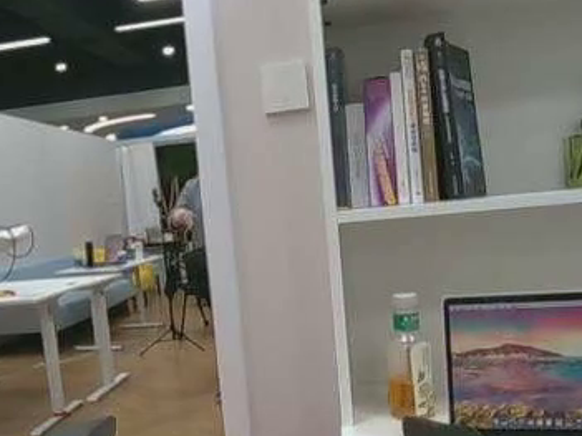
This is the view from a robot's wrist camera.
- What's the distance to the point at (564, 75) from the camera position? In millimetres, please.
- I'd say 1205 mm.
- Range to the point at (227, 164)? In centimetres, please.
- About 127.3 cm from the camera.
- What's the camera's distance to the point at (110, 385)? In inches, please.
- Close to 158.3 in.
